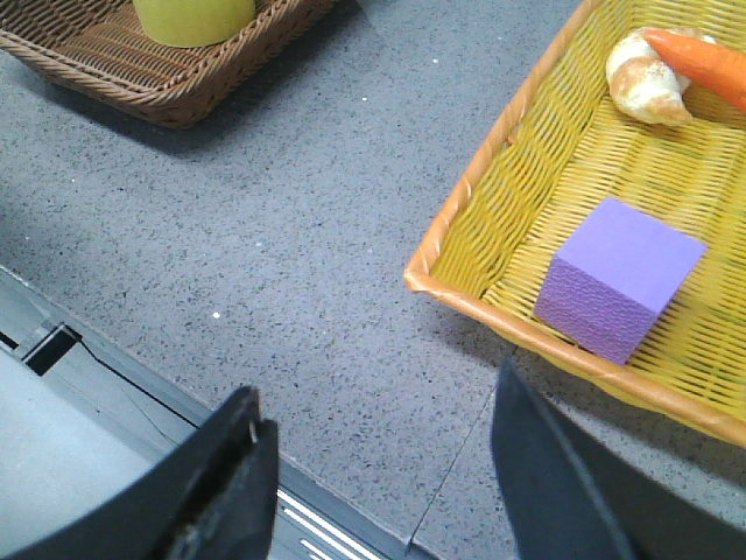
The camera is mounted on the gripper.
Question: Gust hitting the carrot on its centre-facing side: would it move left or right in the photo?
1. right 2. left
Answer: 1

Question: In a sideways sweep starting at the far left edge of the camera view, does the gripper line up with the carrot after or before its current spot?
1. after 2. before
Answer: 1

